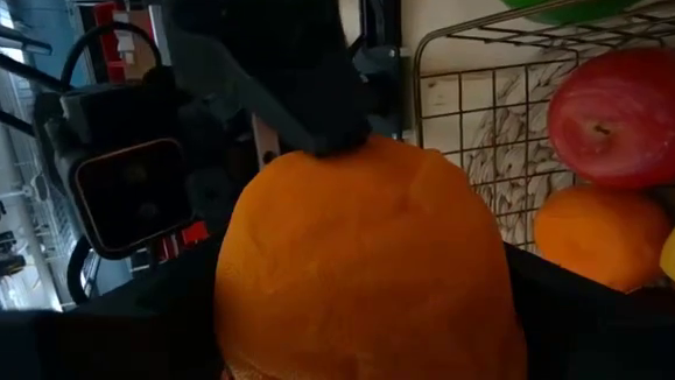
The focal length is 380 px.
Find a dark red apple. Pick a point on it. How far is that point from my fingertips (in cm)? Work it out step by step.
Where the fingertips would meet: pixel (354, 239), depth ≈ 11.0 cm
Dark red apple: pixel (618, 113), depth ≈ 19.9 cm
Forward = object depth - fingertip depth = 19.9 - 11.0 = 8.9 cm
Right of the fingertips ≈ 14.9 cm
Down from the fingertips ≈ -5.1 cm
Straight-line distance = √(forward² + right² + down²) = √(8.9² + 14.9² + (-5.1)²) = 18.1 cm
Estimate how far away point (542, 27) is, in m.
0.308
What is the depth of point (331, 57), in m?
0.116
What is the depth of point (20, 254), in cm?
369.2
